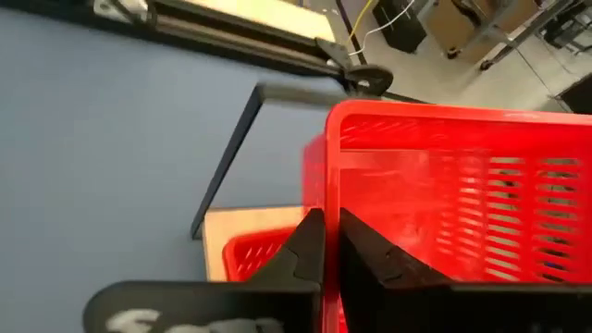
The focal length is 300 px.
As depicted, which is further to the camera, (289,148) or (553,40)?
(553,40)

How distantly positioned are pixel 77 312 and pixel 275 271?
0.721 feet

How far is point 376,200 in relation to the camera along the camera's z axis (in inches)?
7.00

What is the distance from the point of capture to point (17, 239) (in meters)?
0.21

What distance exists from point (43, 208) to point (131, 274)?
83 mm

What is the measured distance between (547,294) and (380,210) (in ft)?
0.48

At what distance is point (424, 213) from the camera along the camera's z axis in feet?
0.61

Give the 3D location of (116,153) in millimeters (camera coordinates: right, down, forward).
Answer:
(-166, -13, 271)

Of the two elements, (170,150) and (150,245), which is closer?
(150,245)

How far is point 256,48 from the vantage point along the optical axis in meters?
0.41

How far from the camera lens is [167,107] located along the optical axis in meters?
0.32

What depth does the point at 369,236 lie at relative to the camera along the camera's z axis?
0.262ft

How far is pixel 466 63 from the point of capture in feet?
11.10

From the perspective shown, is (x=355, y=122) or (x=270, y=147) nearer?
(x=355, y=122)

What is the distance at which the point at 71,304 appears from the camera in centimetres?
20.5

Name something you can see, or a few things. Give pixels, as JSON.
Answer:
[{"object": "pinkish-red basket", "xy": [322, 200]}]

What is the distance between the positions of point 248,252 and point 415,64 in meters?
3.05

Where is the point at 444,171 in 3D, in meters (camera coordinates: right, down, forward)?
(0.093, 0.002, 0.189)
